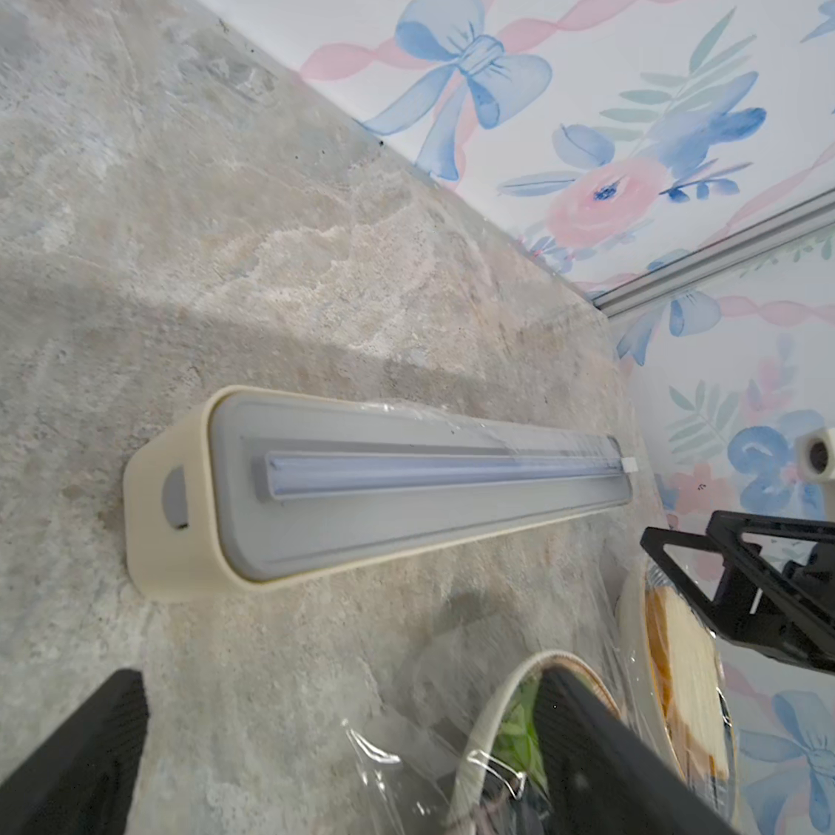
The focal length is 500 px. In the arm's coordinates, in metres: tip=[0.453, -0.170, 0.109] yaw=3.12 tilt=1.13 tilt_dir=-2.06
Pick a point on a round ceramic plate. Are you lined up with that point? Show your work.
Round ceramic plate: at (505, 755)
Spot straight below the gripper: (141, 681)
Offset right in the image ≈ 0.152 m
Offset up in the image ≈ -0.029 m
Image right, in the arm's axes = (cos(yaw), sin(yaw)) = (cos(3.12), sin(3.12)) = (-1.000, 0.022)
Image up, in the arm's axes = (-sin(yaw), cos(yaw)) = (-0.022, -1.000)
Move = offset right · image right + offset up · image up = 0.152 · (-1.000, 0.022) + (-0.029) · (-0.022, -1.000) = (-0.151, 0.032) m
Target = tip + move = (0.453, -0.170) + (-0.151, 0.032) = (0.302, -0.138) m
Length of the move = √((-0.151)² + 0.032²) = 0.154 m
Lined up (within 0.02 m)? 0.154 ≥ 0.02, so no
